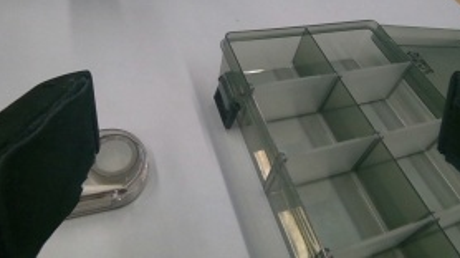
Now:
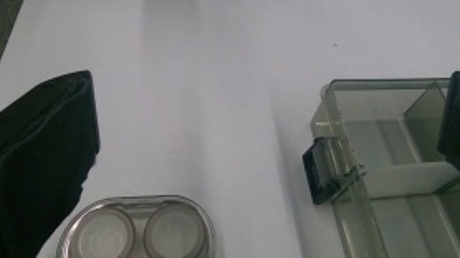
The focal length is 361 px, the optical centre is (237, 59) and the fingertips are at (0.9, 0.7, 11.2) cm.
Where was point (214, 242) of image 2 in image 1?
[148, 163]
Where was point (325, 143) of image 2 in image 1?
[225, 78]
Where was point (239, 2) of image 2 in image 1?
out of view
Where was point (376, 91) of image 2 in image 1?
[264, 41]
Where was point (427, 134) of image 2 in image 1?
[309, 71]
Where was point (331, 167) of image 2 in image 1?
[232, 93]
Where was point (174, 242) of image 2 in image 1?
[113, 160]
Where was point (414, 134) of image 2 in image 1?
[300, 73]
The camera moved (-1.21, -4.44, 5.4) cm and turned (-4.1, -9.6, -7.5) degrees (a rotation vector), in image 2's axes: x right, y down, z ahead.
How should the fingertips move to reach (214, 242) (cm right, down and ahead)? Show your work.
Same point in image 1: (148, 163)
Lens distortion: small
Corrected for the turn = (148, 163) rotated by (4.1, 9.6, 7.5) degrees = (200, 125)
Disparity in y = 125 − 242 = -117 px
Pixels from centre = 125 − 59 = 66 px
Depth = (focal length × move down − pixels from centre × move ahead) / disparity = (361 × (-4.44) − 66 × 5.4) / (-117) = (-1602.84 − 356.4) / (-117) = -1959.24 / (-117) = 16.7 cm
Right of the camera = (x − centre x) × depth / focal length = (214 − 237) × 16.7 / 361 = -1.1 cm
Down from the camera = (y − centre y) × depth / focal length = (242 − 59) × 16.7 / 361 = 8.5 cm
Offset = (right, down, depth) − fingertips = (-1.1, 8.5, 16.7) − (0.9, 0.7, 11.2) = (-2.0, 7.8, 5.5) cm
Would closing now pinch that exact spot? no
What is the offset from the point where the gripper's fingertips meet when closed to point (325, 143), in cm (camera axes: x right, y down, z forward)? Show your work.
Same point in image 1: (225, 78)
Lens distortion: small
Corrected for the turn = (225, 78) rotated by (4.1, 9.6, 7.5) degrees = (285, 54)
Disparity in y = 54 − 143 = -89 px
Pixels from centre = 54 − 59 = -5 px
Depth = (focal length × move down − pixels from centre × move ahead) / disparity = (361 × (-4.44) − (-5) × 5.4) / (-89) = (-1602.84 − (-27)) / (-89) = -1575.84 / (-89) = 17.7 cm
Right of the camera = (x − centre x) × depth / focal length = (325 − 237) × 17.7 / 361 = 4.3 cm
Down from the camera = (y − centre y) × depth / focal length = (143 − 59) × 17.7 / 361 = 4.1 cm
Offset = (right, down, depth) − fingertips = (4.3, 4.1, 17.7) − (0.9, 0.7, 11.2) = (3.4, 3.4, 6.5) cm
Would closing now pinch that exact spot? no
